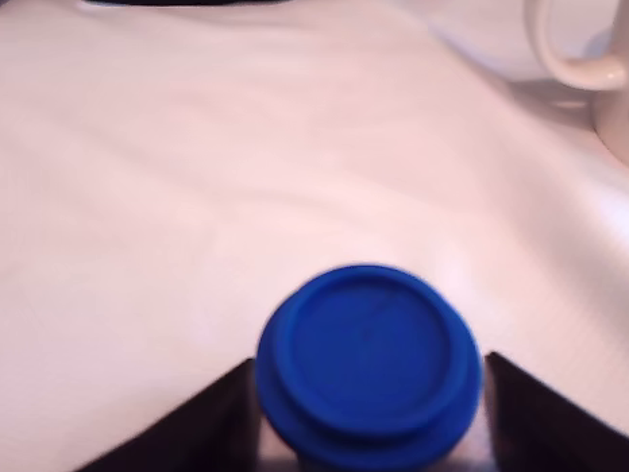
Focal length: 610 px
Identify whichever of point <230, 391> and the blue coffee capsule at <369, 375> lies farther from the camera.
point <230, 391>

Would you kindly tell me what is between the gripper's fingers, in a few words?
A round blue capsule

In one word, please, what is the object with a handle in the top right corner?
Mug

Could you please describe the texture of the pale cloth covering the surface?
Mostly smooth, with soft wrinkles

